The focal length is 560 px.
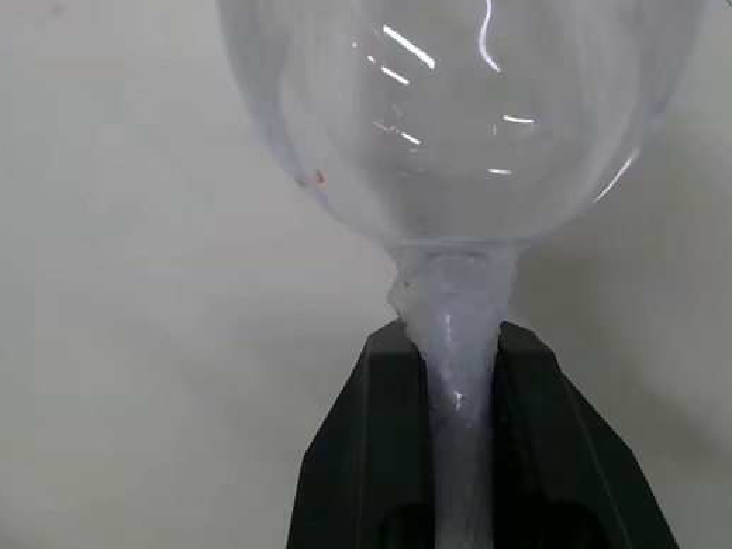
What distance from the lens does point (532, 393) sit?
6.7 centimetres

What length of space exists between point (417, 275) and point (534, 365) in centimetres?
2.0

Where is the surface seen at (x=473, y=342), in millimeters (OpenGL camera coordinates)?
(15, -9, -75)

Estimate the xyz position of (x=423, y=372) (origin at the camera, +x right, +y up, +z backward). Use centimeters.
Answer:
(0.7, -1.3, -7.2)

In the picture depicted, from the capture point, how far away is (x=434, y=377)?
7.4 cm

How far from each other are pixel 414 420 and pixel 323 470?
0.039 feet

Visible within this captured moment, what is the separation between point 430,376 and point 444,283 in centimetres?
1.3

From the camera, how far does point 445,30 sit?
12.6cm

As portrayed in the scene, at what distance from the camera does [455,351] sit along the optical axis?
0.245ft

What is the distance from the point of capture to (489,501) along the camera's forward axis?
7.2 centimetres

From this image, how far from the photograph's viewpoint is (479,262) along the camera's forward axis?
80 millimetres

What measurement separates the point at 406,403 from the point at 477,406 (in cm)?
1.3

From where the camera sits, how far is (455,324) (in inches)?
2.97

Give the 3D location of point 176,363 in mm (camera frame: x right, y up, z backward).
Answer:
(-44, -21, -131)

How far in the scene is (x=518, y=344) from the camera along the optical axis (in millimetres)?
76

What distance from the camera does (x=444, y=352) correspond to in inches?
2.94

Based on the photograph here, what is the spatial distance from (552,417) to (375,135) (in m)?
0.08
